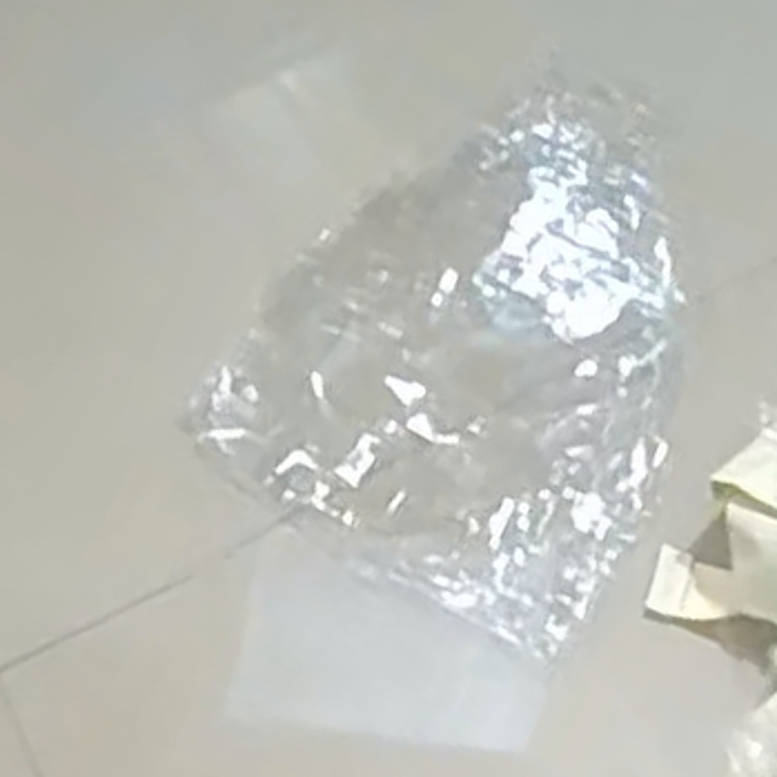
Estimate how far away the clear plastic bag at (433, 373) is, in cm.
77.0
